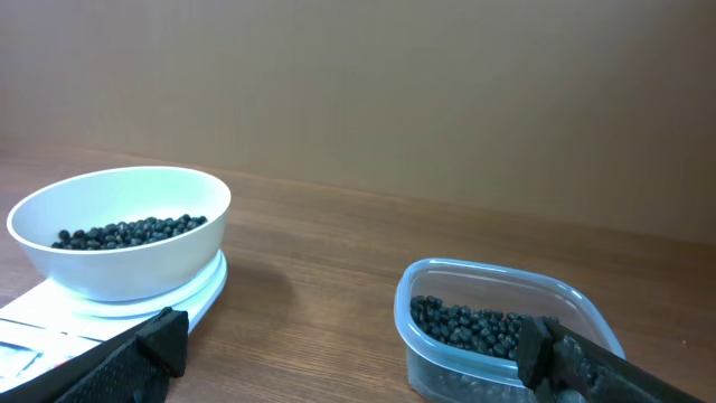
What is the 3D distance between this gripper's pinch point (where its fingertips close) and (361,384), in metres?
0.229

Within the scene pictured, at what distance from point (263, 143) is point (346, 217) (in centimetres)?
21.4

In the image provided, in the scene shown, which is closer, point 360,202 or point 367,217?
point 367,217

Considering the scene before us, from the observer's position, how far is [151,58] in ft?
1.984

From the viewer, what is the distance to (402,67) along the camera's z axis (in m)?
0.543

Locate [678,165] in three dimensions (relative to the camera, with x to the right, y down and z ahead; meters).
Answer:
(0.480, -0.053, 0.531)

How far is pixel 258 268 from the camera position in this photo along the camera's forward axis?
418mm

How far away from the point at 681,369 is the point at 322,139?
1.716 feet

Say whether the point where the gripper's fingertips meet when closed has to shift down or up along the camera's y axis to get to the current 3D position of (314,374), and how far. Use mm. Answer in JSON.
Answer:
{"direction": "down", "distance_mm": 108}

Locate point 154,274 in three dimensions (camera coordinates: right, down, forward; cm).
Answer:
(-15.5, 5.8, 28.0)

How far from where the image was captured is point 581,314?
0.295 meters

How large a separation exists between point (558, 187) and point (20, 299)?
0.678 m

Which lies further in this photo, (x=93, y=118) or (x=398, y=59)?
(x=93, y=118)

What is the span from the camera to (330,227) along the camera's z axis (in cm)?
51.4

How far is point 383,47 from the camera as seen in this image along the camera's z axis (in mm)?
535

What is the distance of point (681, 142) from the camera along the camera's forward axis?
518 millimetres

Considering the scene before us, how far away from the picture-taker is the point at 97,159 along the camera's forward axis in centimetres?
65.5

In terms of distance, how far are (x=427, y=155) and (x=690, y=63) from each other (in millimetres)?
362

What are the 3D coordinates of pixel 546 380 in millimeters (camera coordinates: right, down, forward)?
(46, 43, 85)

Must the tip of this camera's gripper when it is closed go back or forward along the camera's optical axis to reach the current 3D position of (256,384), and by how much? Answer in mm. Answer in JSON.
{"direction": "forward", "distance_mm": 190}

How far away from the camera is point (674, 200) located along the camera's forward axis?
0.554m

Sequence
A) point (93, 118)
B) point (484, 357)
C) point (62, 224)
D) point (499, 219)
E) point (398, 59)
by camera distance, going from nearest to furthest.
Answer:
point (484, 357), point (62, 224), point (398, 59), point (499, 219), point (93, 118)

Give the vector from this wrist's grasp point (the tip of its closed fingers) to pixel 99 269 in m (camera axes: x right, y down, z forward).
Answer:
(-0.182, 0.014, 0.162)

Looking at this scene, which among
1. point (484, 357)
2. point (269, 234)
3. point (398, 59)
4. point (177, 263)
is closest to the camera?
point (484, 357)

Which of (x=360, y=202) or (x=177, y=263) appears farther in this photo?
(x=360, y=202)

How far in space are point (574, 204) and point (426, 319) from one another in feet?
1.343

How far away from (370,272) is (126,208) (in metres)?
0.276
